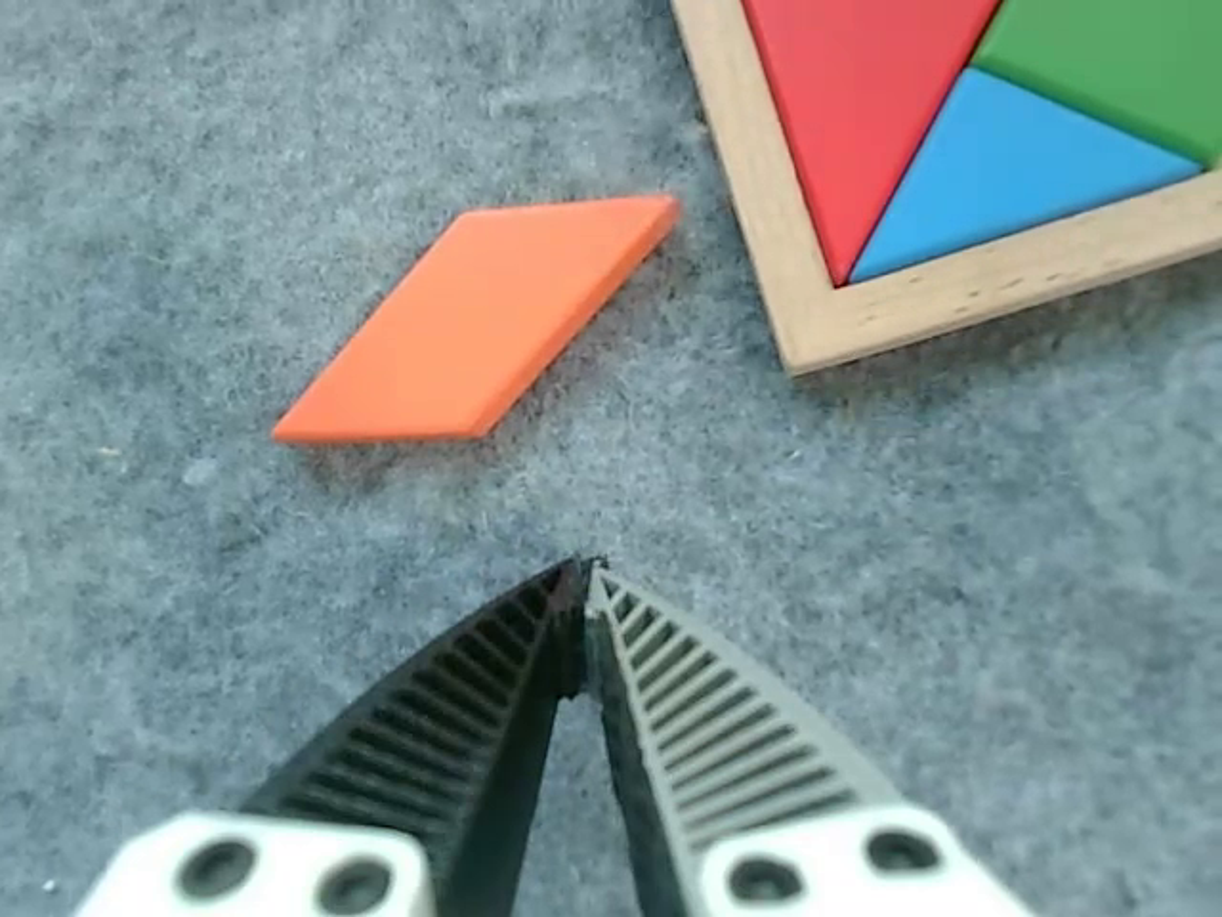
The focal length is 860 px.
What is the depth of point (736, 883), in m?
0.074
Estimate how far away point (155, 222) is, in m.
0.155
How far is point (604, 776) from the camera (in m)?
0.132
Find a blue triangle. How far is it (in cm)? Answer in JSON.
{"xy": [1012, 161], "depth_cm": 11.9}
